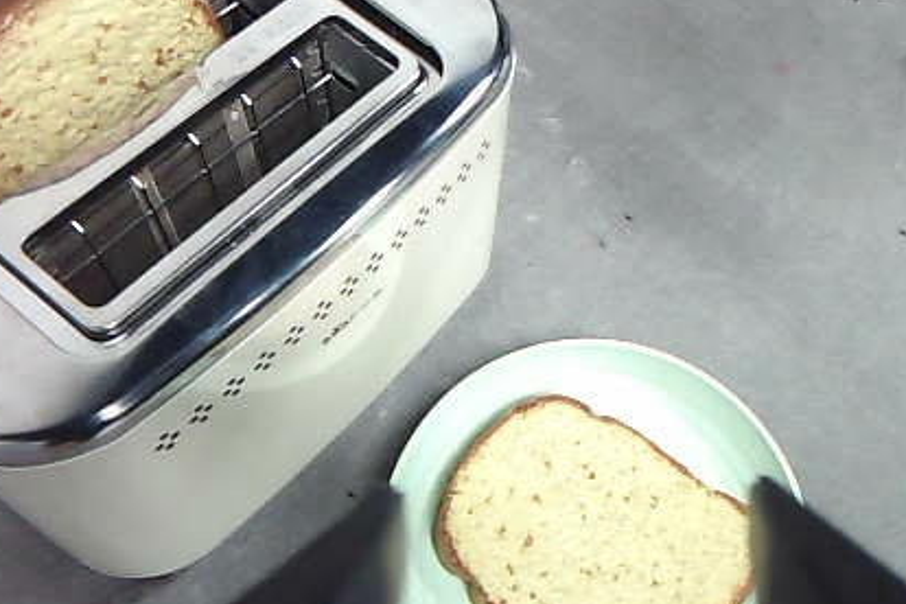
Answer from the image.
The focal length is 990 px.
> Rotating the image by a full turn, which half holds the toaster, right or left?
left
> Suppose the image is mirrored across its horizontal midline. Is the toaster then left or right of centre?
left
